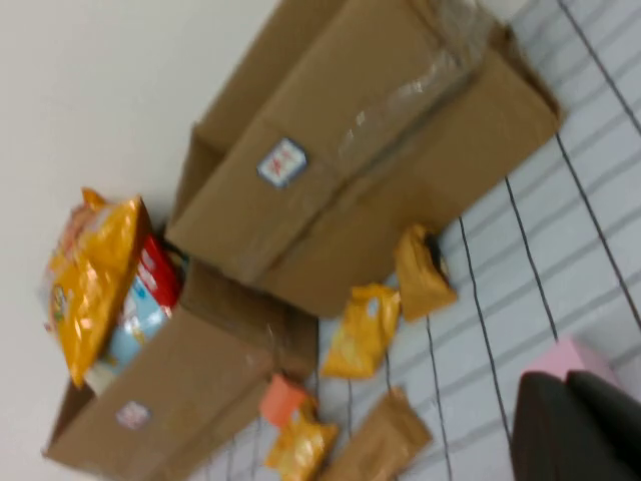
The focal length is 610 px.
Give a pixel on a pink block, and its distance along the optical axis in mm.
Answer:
(566, 360), 328 mm

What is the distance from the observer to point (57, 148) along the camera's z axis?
0.665 metres

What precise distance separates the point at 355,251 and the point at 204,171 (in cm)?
18.5

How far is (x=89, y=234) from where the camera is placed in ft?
1.887

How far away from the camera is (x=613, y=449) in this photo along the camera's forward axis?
8.8cm

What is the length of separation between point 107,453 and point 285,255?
0.320 meters

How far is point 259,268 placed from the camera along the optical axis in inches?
21.25

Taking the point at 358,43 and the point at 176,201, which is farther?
the point at 176,201

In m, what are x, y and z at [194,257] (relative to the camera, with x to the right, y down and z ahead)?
(-0.108, 0.003, 0.531)

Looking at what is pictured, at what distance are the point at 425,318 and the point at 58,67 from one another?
0.436 metres

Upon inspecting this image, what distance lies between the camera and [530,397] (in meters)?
0.108

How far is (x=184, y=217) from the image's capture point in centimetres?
49.5

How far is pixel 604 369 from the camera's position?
13.20 inches

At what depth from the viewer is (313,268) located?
54.5 cm

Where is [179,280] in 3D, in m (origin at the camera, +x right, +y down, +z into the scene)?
(-0.134, 0.026, 0.586)

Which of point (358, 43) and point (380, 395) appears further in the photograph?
point (380, 395)

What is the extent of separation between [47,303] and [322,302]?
0.282m
